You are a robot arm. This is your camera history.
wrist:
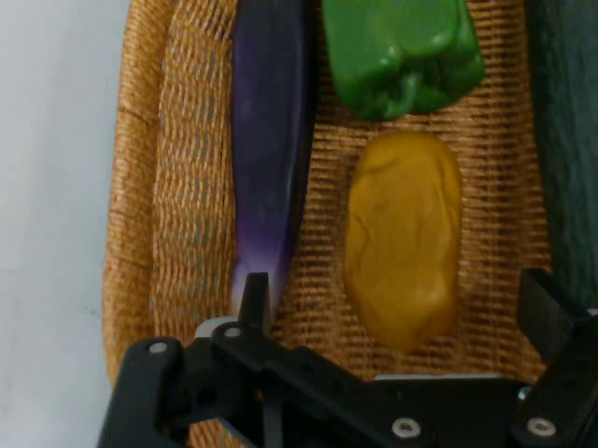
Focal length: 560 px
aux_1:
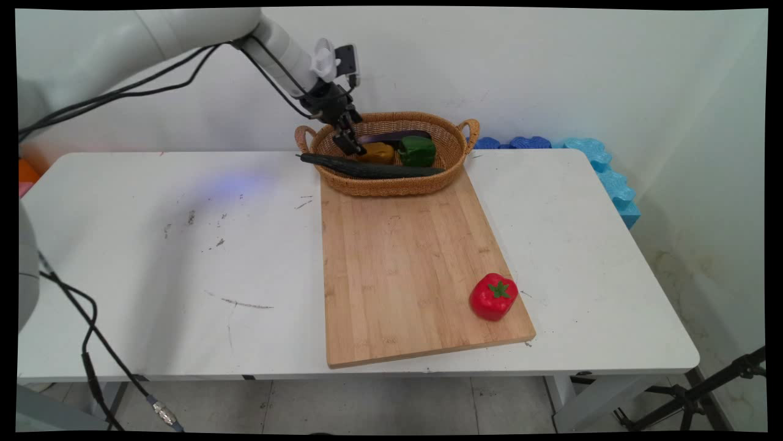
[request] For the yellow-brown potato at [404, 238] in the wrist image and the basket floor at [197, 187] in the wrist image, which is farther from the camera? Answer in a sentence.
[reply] Between the yellow-brown potato at [404, 238] in the wrist image and the basket floor at [197, 187] in the wrist image, the more distant from the lens is the basket floor.
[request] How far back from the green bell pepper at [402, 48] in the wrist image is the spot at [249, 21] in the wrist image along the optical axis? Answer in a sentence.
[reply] Along the optical axis, the spot at [249, 21] in the wrist image is offset behind the green bell pepper at [402, 48] in the wrist image by 4.1cm.
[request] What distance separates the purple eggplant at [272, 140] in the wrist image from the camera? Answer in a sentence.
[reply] Looking through the camera, the purple eggplant at [272, 140] in the wrist image is about 25.9cm away.
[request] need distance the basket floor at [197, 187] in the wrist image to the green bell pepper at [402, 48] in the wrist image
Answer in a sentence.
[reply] The actual distance between the basket floor at [197, 187] in the wrist image and the green bell pepper at [402, 48] in the wrist image is close to 11.4cm.
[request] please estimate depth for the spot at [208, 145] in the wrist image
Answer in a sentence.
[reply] The photo places the spot at [208, 145] in the wrist image at a depth of 27.7cm.
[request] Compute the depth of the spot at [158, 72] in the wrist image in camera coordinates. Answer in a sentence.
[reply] Relative to the camera, the spot at [158, 72] in the wrist image sits at a depth of 26.7cm.
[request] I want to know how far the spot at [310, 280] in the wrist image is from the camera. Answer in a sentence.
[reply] Along the camera's viewing axis, the spot at [310, 280] in the wrist image is 28.4cm out.
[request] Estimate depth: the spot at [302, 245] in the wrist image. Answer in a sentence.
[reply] The depth at the spot at [302, 245] in the wrist image is 28.5cm.
